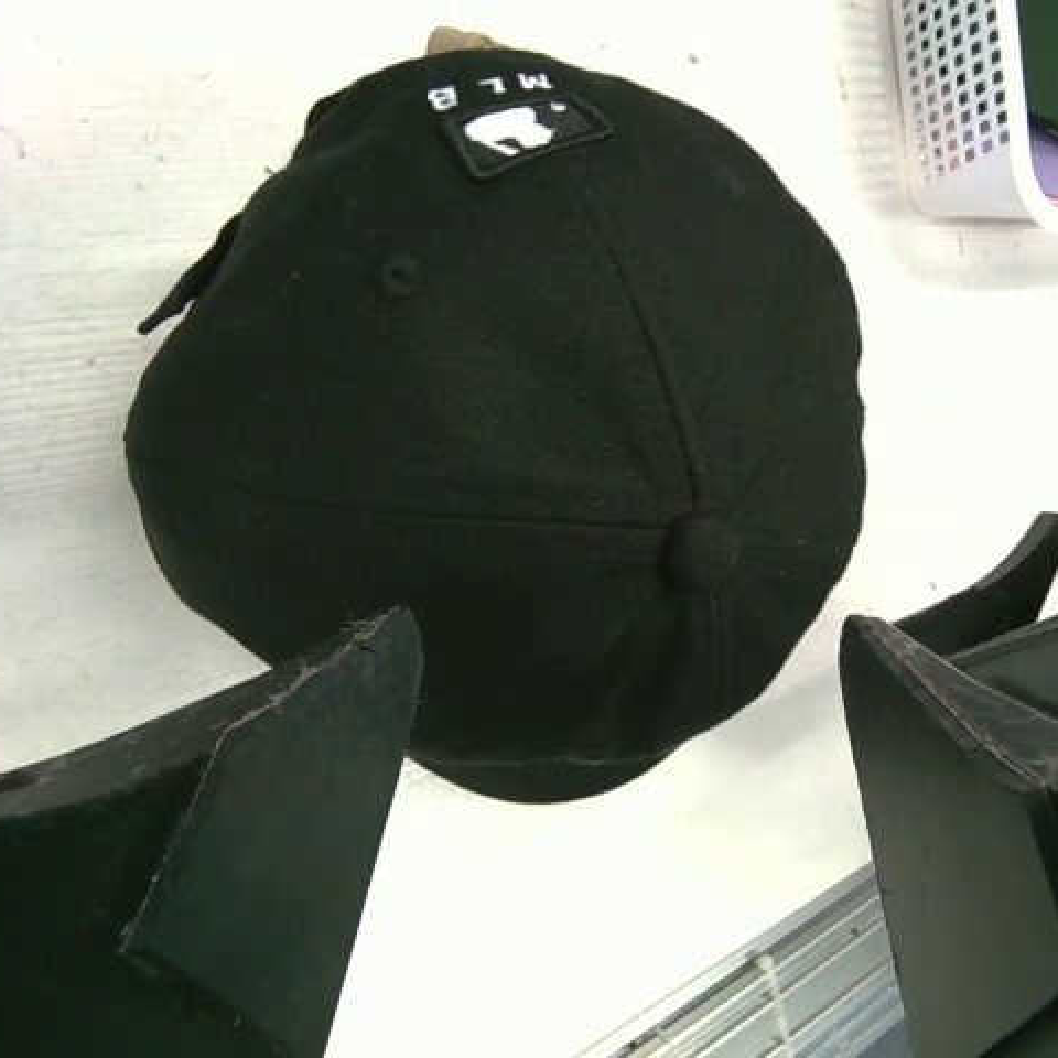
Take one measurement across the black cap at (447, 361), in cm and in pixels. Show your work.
Real span ≈ 15.3 cm
Edges: (235, 220), (818, 609)
Span in the image = √((818 − 235)² + (609 − 220)²) = 701 px
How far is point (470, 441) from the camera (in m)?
0.16
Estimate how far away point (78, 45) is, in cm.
31.0
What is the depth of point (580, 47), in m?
0.42
